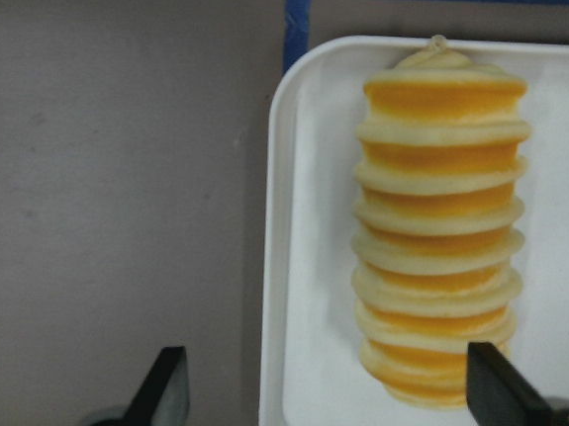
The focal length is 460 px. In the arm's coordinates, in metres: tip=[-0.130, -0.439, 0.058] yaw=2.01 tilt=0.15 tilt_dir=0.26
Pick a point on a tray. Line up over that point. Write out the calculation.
Tray: pixel (315, 382)
Spot straight below the gripper: (318, 278)
Gap right in the picture ≈ -0.001 m
Gap up in the picture ≈ -0.059 m
Picture right, in the arm's axes = (cos(yaw), sin(yaw)) = (cos(2.01), sin(2.01)) = (-0.425, 0.905)
Picture up, in the arm's axes = (-sin(yaw), cos(yaw)) = (-0.905, -0.425)
Move = gap right * picture right + gap up * picture up = -0.001 * (-0.425, 0.905) + (-0.059) * (-0.905, -0.425) = (0.054, 0.024) m
Goal = tip + move = (-0.130, -0.439) + (0.054, 0.024) = (-0.076, -0.415) m
Length of the move = sqrt(0.054^2 + 0.024^2) = 0.059 m
Lined up before moving (within 0.02 m)? 0.059 >= 0.02, so no
